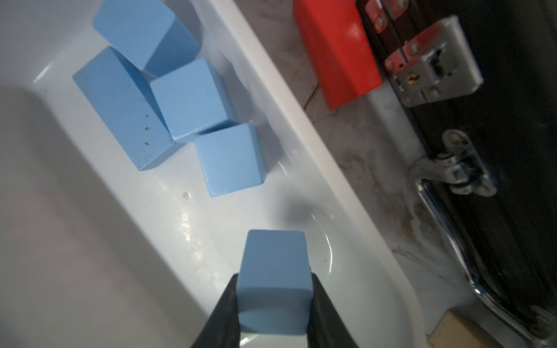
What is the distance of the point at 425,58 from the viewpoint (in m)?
0.081

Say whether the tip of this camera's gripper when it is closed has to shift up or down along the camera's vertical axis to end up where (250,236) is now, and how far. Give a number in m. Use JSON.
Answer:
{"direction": "up", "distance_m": 0.021}

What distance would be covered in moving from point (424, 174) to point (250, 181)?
101 mm

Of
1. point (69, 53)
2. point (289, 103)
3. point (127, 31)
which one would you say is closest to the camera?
point (289, 103)

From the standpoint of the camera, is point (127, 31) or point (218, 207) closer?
point (127, 31)

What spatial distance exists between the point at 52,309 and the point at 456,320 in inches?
9.94

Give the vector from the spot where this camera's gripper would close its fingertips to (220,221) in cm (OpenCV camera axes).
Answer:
(-3.8, -1.9, 3.8)

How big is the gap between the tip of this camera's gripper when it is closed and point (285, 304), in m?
0.017

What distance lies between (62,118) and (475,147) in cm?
23.2

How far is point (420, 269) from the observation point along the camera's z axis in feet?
0.460

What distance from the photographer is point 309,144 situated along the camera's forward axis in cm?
6.6

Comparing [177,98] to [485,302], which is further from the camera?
[485,302]

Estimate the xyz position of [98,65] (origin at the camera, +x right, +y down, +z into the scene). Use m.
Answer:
(-0.098, -0.056, 0.108)

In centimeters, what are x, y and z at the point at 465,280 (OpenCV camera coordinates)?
(13.2, 7.0, 13.5)

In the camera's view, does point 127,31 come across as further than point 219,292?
No

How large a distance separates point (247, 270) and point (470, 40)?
11.5 centimetres

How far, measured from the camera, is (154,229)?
0.135 meters

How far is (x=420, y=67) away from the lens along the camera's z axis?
85 mm

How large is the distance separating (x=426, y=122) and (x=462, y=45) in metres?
0.042

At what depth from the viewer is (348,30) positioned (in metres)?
0.106

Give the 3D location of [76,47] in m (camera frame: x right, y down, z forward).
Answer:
(-0.125, -0.074, 0.123)

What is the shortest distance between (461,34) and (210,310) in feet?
0.636

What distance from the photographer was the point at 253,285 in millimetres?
76

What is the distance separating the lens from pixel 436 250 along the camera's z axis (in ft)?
0.454

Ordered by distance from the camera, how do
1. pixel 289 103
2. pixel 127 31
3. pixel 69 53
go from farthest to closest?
1. pixel 69 53
2. pixel 127 31
3. pixel 289 103

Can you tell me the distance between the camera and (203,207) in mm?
132

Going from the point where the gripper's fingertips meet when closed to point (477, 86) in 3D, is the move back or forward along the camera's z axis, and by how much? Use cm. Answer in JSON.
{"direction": "back", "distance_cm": 2.2}
